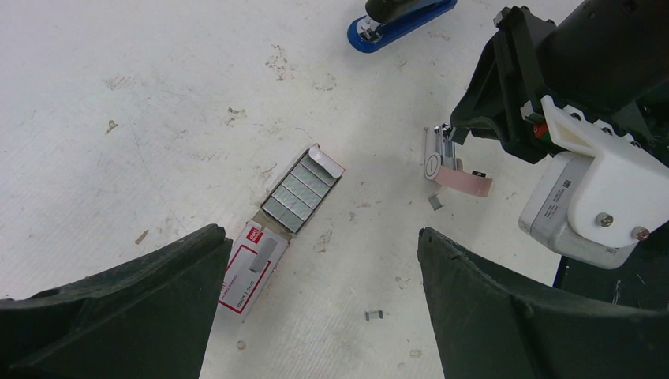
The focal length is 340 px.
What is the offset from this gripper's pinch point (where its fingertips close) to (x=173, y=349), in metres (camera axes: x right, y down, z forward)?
(-0.042, 0.029, -0.050)

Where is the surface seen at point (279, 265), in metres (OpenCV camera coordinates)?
(-0.043, 0.058, 0.277)

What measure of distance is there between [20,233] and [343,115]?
0.27 metres

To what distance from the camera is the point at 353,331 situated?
280 mm

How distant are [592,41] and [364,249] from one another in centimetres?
20.8

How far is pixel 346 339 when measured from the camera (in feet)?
0.91

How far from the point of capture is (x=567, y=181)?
142mm

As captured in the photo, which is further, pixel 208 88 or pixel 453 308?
pixel 208 88

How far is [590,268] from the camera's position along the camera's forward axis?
36.0 centimetres

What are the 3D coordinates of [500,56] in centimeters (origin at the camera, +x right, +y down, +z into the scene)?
(10.6, -8.6, 21.3)

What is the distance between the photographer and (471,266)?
9.5cm

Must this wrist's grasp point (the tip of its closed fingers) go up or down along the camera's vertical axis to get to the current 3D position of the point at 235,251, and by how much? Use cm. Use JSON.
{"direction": "down", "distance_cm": 2.6}

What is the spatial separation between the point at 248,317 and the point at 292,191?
10.5 cm

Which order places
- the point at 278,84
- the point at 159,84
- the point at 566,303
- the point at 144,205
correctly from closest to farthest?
the point at 566,303
the point at 144,205
the point at 159,84
the point at 278,84

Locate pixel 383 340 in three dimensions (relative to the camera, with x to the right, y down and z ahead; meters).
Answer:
(0.043, 0.123, 0.285)

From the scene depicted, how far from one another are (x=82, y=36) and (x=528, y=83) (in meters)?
0.33

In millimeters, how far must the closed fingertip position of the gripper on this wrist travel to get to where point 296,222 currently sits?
135

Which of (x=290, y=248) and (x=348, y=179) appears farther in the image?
(x=348, y=179)

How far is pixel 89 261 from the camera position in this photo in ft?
0.79

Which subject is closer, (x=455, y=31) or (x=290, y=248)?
(x=290, y=248)

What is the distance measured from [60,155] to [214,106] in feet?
0.39

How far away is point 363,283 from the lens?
29.2 cm

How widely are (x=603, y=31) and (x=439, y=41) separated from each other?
0.794 feet

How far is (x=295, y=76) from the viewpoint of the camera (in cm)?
32.3

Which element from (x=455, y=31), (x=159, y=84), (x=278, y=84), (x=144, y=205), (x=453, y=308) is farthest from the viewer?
(x=455, y=31)

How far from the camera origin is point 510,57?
0.669ft

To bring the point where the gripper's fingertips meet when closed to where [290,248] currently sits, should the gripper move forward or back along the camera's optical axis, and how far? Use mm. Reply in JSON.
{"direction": "forward", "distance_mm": 133}
